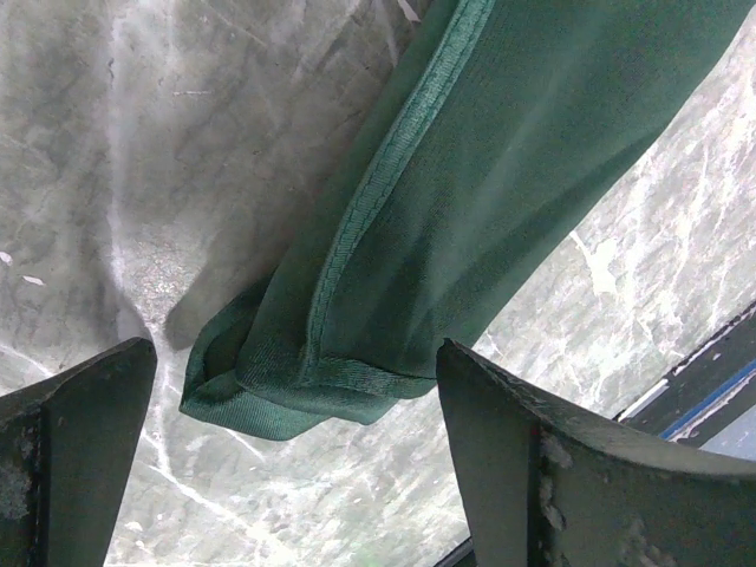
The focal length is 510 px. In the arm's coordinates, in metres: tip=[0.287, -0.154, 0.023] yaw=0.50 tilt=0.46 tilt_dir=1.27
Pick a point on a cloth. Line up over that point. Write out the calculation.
Cloth: at (538, 89)
Where the gripper would land: (292, 346)
Offset right in the picture ≈ 0.062 m
Offset up in the picture ≈ 0.069 m
Picture right, in the arm's axes = (cos(yaw), sin(yaw)) = (cos(0.50), sin(0.50)) = (0.878, 0.479)
Picture up, in the arm's axes = (-sin(yaw), cos(yaw)) = (-0.479, 0.878)
Move = offset right × picture right + offset up × picture up = 0.062 × (0.878, 0.479) + 0.069 × (-0.479, 0.878) = (0.021, 0.090) m
Goal = tip + move = (0.287, -0.154) + (0.021, 0.090) = (0.308, -0.064) m
Length of the move = √(0.021² + 0.090²) = 0.092 m
Already lined up (within 0.02 m)? 0.092 ≥ 0.02, so no
